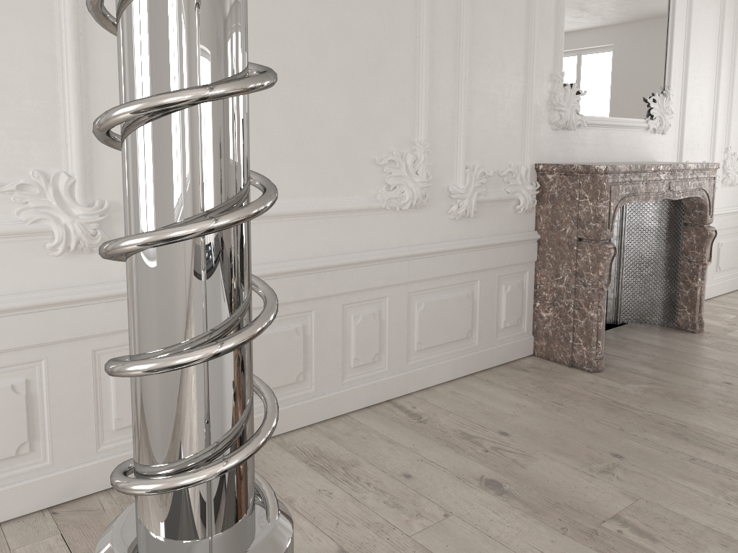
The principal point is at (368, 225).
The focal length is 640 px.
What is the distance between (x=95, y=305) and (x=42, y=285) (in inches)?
7.7

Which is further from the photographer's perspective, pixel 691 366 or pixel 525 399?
pixel 691 366

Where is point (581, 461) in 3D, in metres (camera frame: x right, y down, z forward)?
(0.91, 1.01, 2.73)

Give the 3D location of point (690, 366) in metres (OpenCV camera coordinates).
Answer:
(1.98, 0.87, 3.93)

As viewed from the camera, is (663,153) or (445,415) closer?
(445,415)

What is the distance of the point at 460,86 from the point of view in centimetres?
348

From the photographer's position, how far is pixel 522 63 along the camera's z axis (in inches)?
150

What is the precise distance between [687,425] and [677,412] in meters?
0.15

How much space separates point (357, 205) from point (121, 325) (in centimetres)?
120

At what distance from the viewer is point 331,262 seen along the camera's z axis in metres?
3.01

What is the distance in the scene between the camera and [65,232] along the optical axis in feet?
7.38

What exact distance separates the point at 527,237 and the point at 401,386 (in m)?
1.25

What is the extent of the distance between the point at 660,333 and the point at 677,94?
1.89 metres

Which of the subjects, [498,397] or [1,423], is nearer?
[1,423]

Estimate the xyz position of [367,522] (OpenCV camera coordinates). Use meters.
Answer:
(-0.01, 1.06, 2.27)

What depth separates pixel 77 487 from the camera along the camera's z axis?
2.39 m

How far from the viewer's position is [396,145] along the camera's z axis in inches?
128

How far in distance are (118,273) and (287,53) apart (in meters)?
1.17

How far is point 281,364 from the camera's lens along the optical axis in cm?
292

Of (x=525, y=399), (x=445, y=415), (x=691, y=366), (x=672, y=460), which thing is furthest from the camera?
(x=691, y=366)

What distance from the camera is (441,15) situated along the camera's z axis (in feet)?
11.0

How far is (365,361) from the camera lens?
3.24 meters

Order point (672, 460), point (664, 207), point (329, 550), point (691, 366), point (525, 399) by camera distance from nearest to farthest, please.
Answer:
point (329, 550) → point (672, 460) → point (525, 399) → point (691, 366) → point (664, 207)
